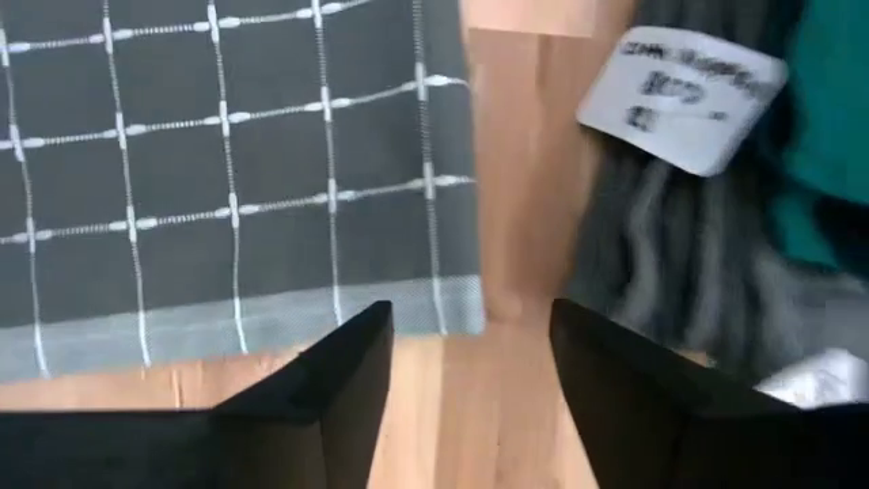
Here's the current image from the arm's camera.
**Hit the checked grey towel at [239, 188] sideways toward the nearest side edge of the frame. Which way is that, left or right?**
left

**If the camera pans right, does the cloth at [701, 290] leave the frame later or earlier than whatever is at the centre right now?**
later

**Which way should a virtual pan shift the view, left or right, so that the checked grey towel at [239, 188] drifts toward the centre?**
left

**Imagine wiping the image blank with a sideways stroke beginning at the right border. Does the cloth at [701, 290] vanish ahead of the centre point?**
yes

